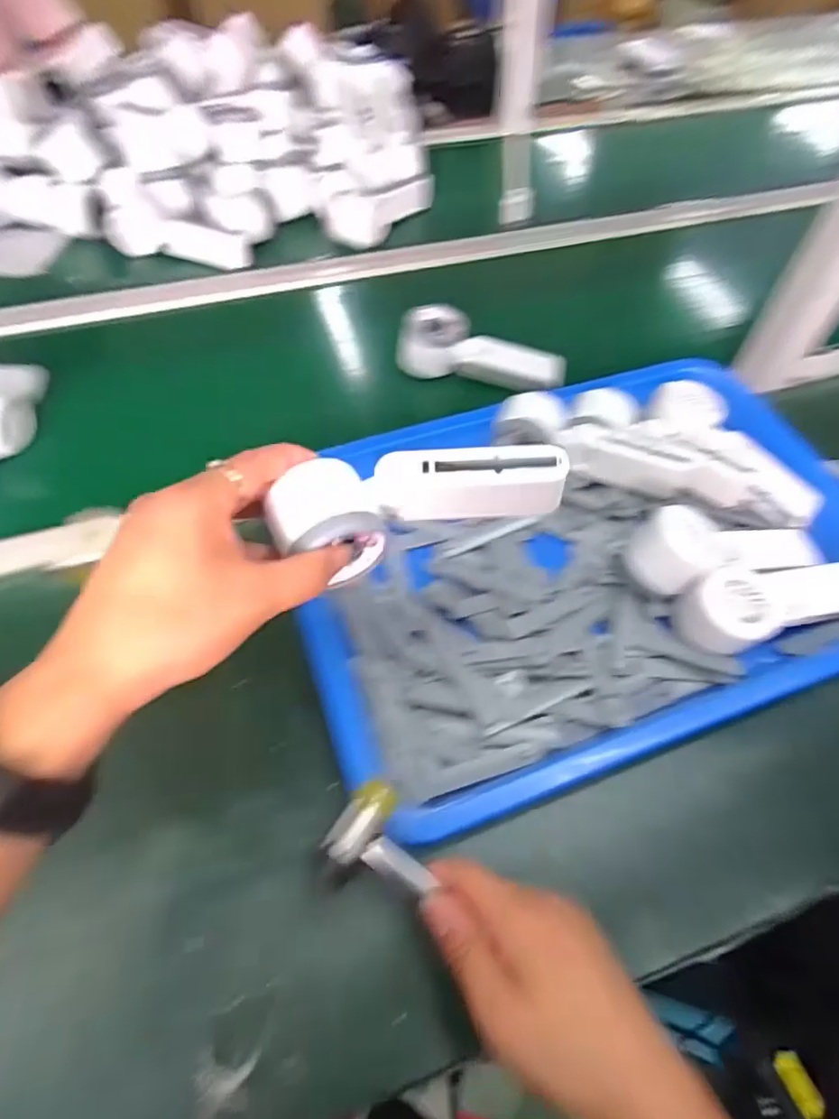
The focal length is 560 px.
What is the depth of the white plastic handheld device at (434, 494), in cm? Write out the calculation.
Edge pixels: (274, 548), (562, 449)
True span: about 17.0 cm
Span in pixels = sqrt((562 - 274)^2 + (548 - 449)^2) = 305 px
Depth = focal length * true span / span in pixels = 560 * 17.0 / 305 = 31.2 cm
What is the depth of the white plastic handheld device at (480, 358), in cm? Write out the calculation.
Edge pixels: (397, 339), (565, 361)
True span: about 18.1 cm
Span in pixels = sqrt((565 - 397)^2 + (361 - 339)^2) = 169 px
Depth = focal length * true span / span in pixels = 560 * 18.1 / 169 = 60.0 cm
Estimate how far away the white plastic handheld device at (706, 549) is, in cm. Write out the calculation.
Edge pixels: (626, 573), (803, 531)
True span: about 14.3 cm
Span in pixels = sqrt((803 - 626)^2 + (573 - 531)^2) = 182 px
Depth = focal length * true span / span in pixels = 560 * 14.3 / 182 = 44.0 cm
